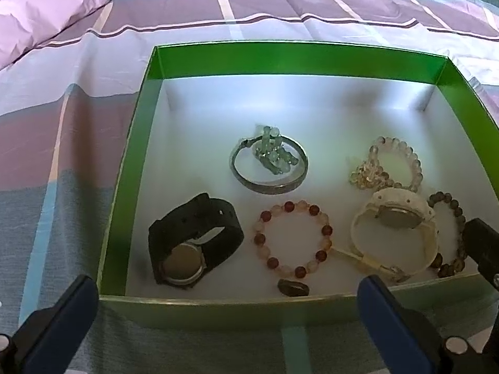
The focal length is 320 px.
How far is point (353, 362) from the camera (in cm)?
16.8
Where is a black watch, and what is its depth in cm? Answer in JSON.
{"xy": [181, 261], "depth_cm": 20.8}
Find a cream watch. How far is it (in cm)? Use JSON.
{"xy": [401, 209], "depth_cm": 19.0}
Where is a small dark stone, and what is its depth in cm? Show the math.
Pixel: (294, 289)
Edge pixels: (277, 286), (309, 291)
Size in the image = √((309 − 277)² + (291 − 286)²) = 32 px
Physical size ≈ 2.1 cm
Depth = focal length × physical size / size in the image = 320 × 2.1 / 32 = 21.0 cm
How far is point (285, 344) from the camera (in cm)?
18.0
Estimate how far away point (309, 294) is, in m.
0.195
